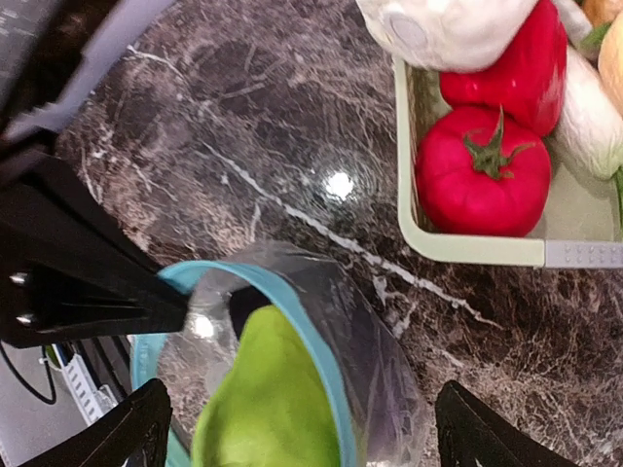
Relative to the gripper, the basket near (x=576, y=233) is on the right.
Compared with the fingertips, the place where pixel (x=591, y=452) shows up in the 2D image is lower.
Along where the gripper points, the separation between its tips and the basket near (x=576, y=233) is 9.5cm.
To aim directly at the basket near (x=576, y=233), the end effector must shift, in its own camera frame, up.
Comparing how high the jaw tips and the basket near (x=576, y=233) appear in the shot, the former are lower.
